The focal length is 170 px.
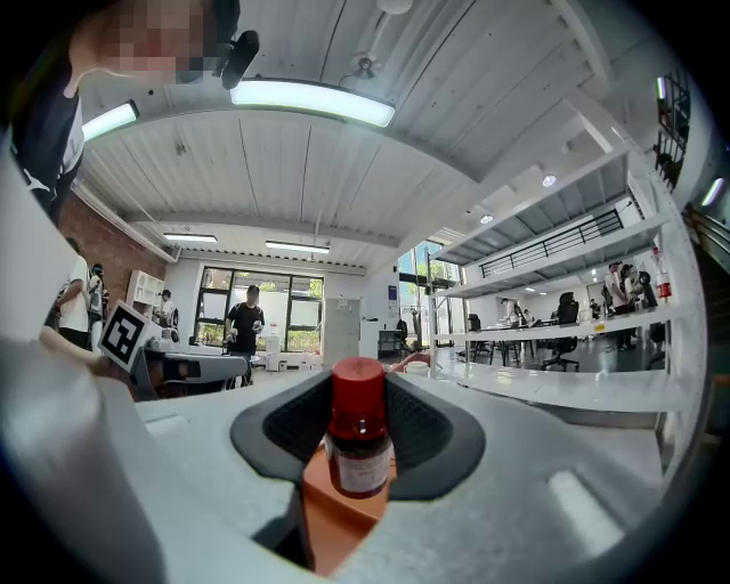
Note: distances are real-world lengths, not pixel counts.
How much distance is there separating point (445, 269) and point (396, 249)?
408.5cm

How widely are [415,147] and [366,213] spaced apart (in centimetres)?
139.1

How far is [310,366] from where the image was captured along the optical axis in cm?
388.1

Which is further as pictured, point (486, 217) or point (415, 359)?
point (486, 217)

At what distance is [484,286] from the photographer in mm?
1322

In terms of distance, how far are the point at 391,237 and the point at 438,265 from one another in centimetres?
402.5

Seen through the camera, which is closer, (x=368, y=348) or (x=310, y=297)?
(x=368, y=348)

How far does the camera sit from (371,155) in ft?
5.276

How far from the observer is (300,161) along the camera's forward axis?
163.6cm

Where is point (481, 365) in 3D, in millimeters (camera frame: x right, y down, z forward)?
(1300, 846, 1576)

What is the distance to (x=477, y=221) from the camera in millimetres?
6375

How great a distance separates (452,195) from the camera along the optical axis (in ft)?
6.812

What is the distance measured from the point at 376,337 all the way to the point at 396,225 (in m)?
2.691

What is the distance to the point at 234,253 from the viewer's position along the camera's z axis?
388.9cm

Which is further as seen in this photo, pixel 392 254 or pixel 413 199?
pixel 392 254

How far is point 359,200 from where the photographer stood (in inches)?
91.76

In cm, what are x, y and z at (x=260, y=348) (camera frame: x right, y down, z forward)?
(-259.7, 152.8, 387.6)
